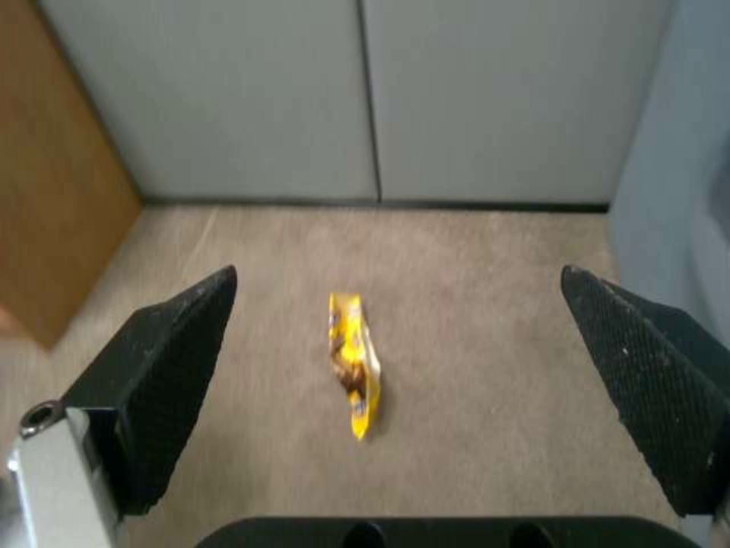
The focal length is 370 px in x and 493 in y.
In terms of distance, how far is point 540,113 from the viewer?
579mm

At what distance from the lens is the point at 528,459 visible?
459 millimetres

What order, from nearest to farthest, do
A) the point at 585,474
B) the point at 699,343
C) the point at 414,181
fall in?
the point at 699,343 < the point at 585,474 < the point at 414,181

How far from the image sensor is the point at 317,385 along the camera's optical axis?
1.807ft

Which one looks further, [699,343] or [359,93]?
[359,93]

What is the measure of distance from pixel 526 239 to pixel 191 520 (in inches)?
24.03

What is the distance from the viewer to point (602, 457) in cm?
44.9

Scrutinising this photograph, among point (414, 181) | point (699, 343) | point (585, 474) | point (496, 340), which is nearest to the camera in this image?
point (699, 343)

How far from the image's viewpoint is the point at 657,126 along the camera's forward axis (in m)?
0.47

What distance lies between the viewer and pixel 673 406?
76 millimetres

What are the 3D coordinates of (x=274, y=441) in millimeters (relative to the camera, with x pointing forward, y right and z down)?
(512, -126, 175)

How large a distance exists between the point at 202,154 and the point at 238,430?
44.8 centimetres

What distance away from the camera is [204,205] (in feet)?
2.69

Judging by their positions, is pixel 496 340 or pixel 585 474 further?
pixel 496 340

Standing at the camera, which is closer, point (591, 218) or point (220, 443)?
point (220, 443)

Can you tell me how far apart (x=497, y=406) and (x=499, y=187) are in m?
0.32

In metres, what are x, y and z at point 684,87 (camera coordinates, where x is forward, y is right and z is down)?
(0.421, 0.366, -0.160)

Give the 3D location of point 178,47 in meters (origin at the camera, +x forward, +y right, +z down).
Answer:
(0.617, -0.314, -0.284)

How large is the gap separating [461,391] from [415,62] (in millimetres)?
376

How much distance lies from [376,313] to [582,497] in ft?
1.08

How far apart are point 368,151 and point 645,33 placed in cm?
42.3

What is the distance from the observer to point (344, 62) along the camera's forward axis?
23.18 inches

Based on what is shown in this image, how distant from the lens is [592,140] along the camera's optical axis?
1.929 feet
